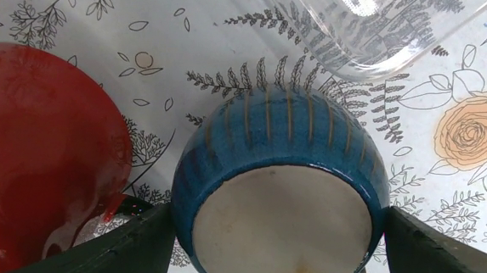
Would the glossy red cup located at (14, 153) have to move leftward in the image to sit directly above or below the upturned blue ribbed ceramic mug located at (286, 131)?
no
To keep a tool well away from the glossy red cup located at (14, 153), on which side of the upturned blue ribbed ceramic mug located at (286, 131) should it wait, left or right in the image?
right
